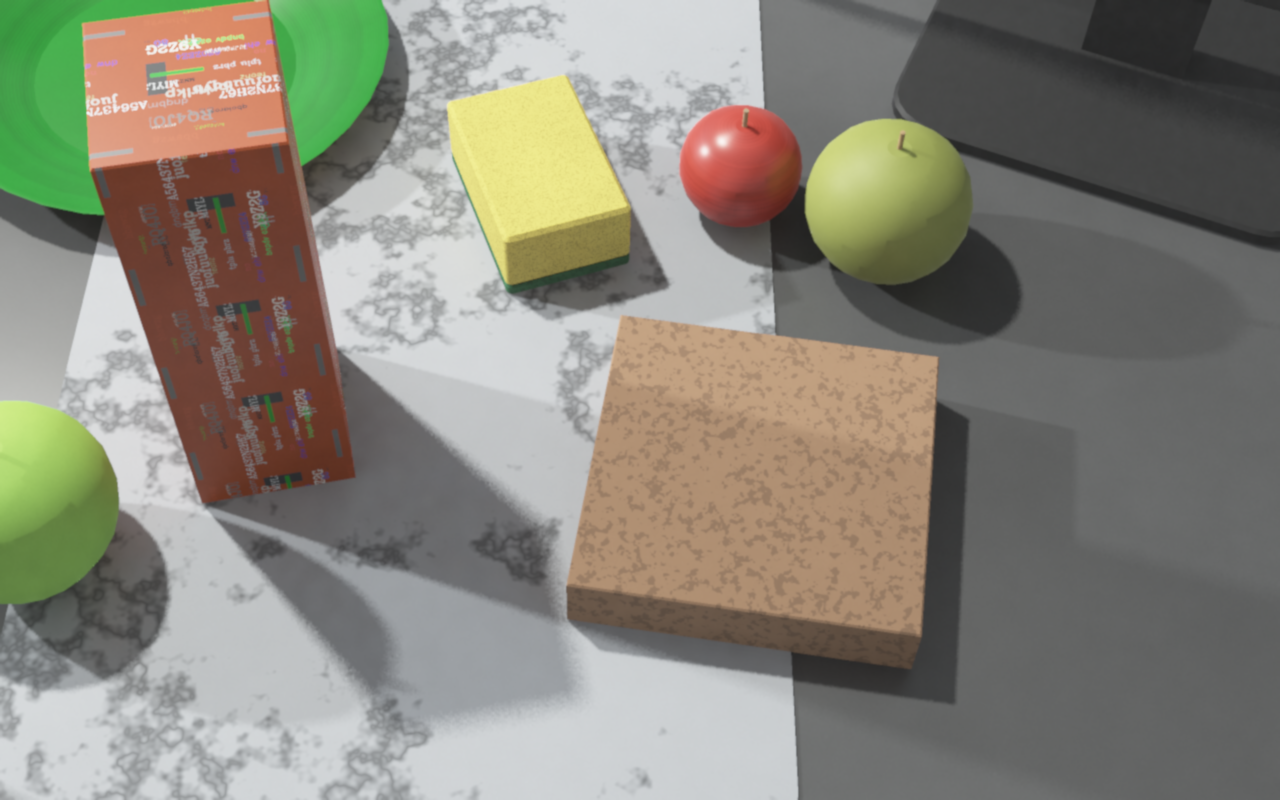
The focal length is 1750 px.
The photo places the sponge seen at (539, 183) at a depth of 32.5 inches.
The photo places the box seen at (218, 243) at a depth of 25.0 inches.
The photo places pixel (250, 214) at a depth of 24.7 inches.
